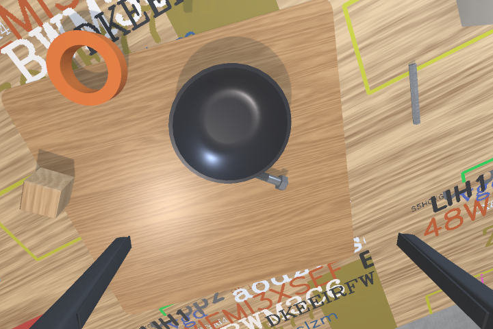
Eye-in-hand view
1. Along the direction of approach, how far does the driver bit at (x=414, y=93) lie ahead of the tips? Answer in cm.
14.9 centimeters
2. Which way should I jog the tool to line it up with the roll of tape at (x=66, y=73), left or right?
left
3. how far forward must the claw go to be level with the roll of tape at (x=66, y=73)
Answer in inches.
4.3 inches
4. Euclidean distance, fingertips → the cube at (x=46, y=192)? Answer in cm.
18.8 centimeters
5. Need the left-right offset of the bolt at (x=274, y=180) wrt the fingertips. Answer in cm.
right 2.7 centimeters
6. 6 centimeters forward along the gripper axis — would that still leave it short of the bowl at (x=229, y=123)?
yes
